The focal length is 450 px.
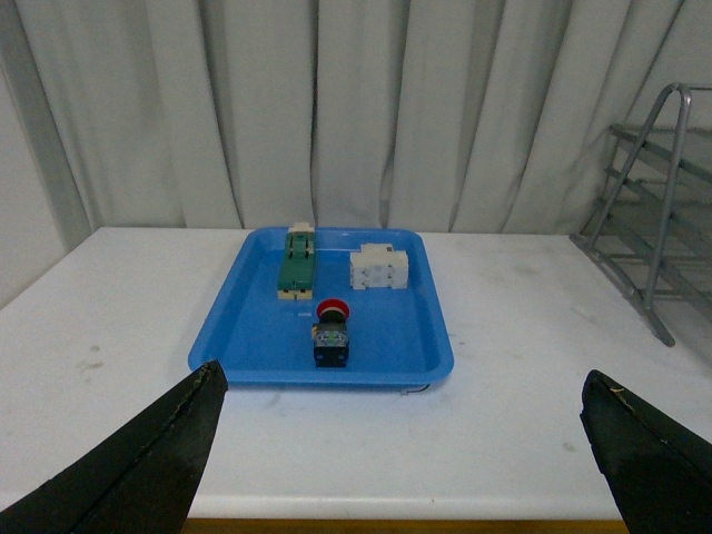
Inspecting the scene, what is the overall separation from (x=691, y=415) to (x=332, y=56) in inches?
22.74

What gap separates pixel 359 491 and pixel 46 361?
1.200 feet

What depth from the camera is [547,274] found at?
2.112 ft

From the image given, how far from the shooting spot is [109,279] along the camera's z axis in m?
0.614

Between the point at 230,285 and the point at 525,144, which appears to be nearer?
the point at 230,285

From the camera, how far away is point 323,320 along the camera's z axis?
48.8 cm

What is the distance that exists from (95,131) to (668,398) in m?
0.808

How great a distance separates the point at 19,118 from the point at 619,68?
800mm

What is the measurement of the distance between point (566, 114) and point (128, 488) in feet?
2.291

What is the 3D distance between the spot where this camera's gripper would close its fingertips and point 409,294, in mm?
490

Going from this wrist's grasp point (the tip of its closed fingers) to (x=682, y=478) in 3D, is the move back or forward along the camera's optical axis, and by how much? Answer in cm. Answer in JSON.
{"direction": "back", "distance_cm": 3.0}

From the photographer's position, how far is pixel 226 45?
58.5 cm

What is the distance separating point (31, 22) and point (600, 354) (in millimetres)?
811

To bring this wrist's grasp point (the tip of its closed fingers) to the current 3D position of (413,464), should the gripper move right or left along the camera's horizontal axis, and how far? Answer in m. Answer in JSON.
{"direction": "right", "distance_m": 0.039}

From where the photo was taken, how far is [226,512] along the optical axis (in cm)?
33.9

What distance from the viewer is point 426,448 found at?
38.4 centimetres

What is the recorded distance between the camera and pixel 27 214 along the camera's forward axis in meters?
0.590

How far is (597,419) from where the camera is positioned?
93 mm

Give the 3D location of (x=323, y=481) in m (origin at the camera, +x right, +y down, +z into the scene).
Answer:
(-0.026, 0.167, 0.356)

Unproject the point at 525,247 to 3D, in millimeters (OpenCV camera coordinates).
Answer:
(274, -42, 716)

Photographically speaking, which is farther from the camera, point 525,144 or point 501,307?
point 525,144

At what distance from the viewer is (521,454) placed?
38.1 centimetres

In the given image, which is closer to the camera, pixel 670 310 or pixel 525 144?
pixel 670 310

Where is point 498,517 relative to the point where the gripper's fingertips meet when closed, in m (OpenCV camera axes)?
(0.102, 0.167, 0.238)

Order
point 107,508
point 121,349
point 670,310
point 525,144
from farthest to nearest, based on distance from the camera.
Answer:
point 525,144 > point 670,310 > point 121,349 > point 107,508

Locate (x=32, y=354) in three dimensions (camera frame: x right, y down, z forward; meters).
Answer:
(-0.353, 0.088, 0.480)

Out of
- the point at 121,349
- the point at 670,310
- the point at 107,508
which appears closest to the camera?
the point at 107,508
